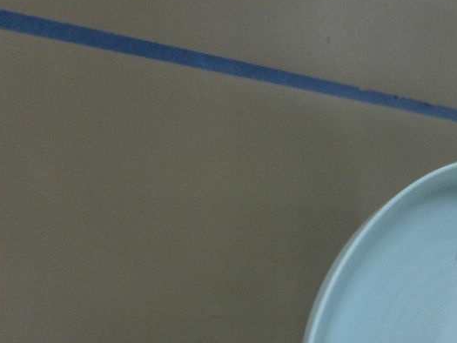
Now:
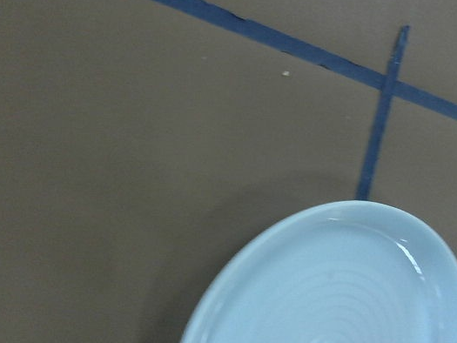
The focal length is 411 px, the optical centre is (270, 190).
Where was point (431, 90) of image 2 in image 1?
out of view
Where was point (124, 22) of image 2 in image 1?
[372, 125]
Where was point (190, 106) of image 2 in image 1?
[413, 171]
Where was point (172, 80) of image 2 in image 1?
[402, 156]
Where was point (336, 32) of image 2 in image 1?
out of view
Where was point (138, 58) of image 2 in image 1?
[383, 147]
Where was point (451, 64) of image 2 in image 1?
out of view
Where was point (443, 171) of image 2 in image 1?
out of view
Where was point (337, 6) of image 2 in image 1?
out of view
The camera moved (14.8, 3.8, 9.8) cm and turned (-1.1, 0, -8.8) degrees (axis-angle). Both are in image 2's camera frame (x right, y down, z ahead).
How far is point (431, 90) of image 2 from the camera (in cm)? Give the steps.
In image 1: out of view, so can't triangulate
Estimated depth: about 26.4 cm
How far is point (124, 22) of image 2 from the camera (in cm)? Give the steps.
In image 1: (372, 125)
Lens distortion: small
With the camera's turn undone = (372, 125) rotated by (1.1, 0, 8.8) degrees = (382, 133)
Disparity in x = 382 - 124 = 258 px
Pixels from centre = 382 - 270 = 112 px
Depth = (focal length * move right - pixels from centre * move ahead) / disparity = (411 * 14.8 - 112 * 9.8) / 258 = (6082.8 - 1097.6) / 258 = 4985.2 / 258 = 19.3 cm
